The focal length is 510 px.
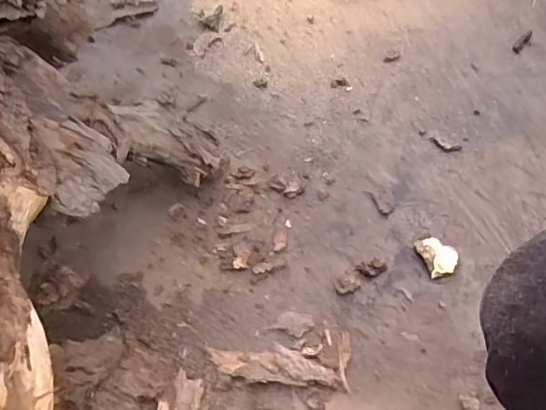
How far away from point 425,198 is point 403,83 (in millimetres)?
287

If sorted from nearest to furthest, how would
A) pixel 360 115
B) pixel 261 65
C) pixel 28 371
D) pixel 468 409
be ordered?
pixel 28 371 < pixel 468 409 < pixel 360 115 < pixel 261 65

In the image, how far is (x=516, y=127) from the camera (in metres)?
0.917

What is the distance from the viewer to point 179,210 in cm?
86.1

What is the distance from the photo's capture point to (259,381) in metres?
0.666

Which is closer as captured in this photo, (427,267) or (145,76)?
(427,267)

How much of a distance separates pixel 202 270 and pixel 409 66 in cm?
59.0

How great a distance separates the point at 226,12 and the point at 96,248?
64.6 centimetres

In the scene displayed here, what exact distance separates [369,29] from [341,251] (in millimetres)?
566

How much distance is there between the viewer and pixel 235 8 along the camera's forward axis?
1.185 m

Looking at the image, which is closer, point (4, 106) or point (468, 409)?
point (4, 106)

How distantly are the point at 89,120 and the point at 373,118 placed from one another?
1.663ft

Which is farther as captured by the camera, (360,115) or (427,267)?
(360,115)

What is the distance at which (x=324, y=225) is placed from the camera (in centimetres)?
80.8

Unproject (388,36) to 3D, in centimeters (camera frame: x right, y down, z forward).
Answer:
(24.5, -36.0, 108.6)

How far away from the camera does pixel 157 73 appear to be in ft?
3.529

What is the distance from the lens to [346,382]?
66.5 cm

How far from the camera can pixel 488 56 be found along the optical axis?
1.016m

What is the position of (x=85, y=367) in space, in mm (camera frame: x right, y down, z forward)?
(-252, 218, 685)

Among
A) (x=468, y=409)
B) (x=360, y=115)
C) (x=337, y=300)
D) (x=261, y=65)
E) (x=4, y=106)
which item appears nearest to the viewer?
(x=4, y=106)

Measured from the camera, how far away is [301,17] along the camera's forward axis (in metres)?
1.143

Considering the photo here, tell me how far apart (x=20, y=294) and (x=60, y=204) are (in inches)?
4.18

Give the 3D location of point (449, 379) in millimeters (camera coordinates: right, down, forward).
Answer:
(226, 224, 653)
